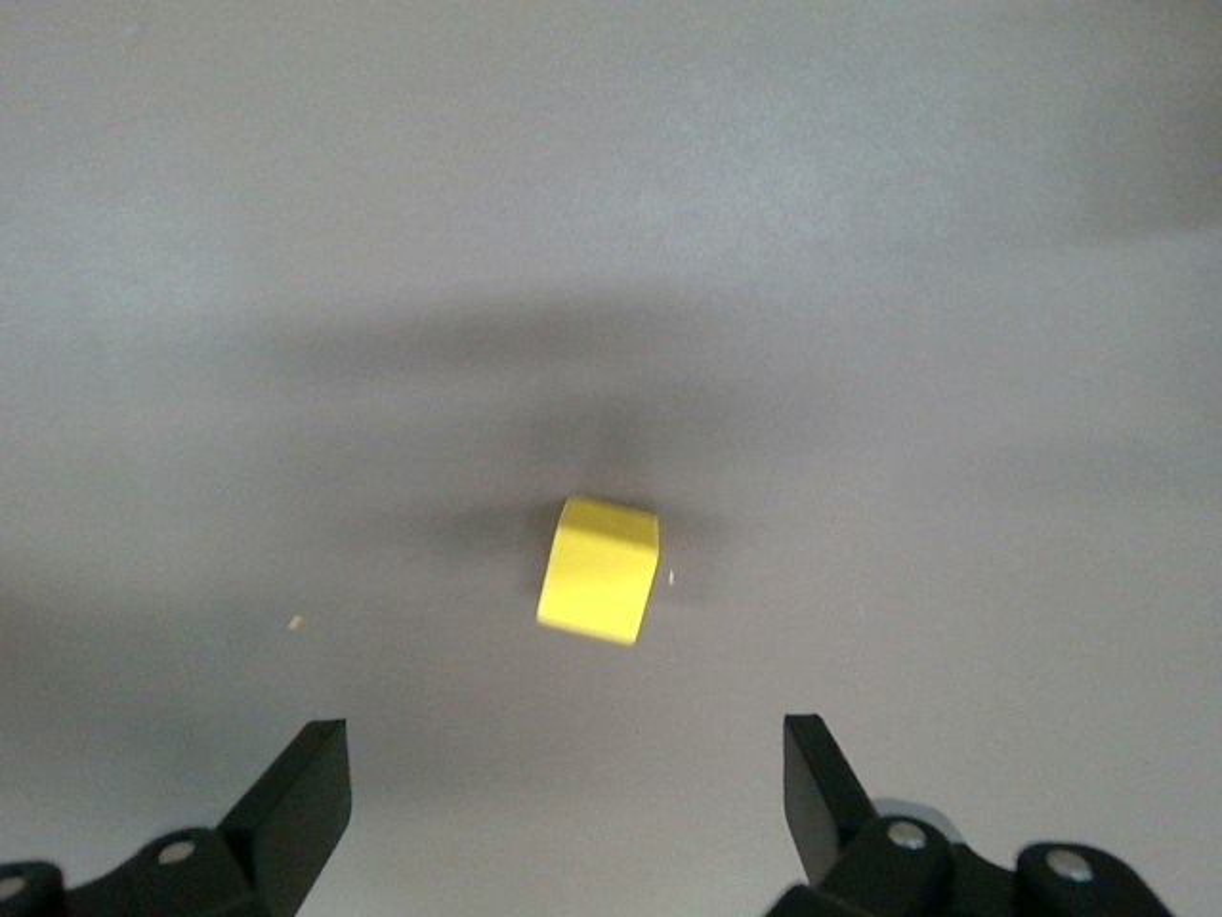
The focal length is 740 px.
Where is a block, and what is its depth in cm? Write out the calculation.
Pixel: (604, 549)
Endpoints: (584, 635), (617, 505)
Size in the image = sqrt((617 - 584)**2 + (635 - 505)**2) = 134 px
Physical size ~ 6.6 cm
Distance from the camera = focal length * physical size / size in the image = 740 * 6.6 / 134 = 36.4 cm
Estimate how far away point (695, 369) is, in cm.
36.7
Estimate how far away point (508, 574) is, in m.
0.402
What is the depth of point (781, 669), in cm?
40.8
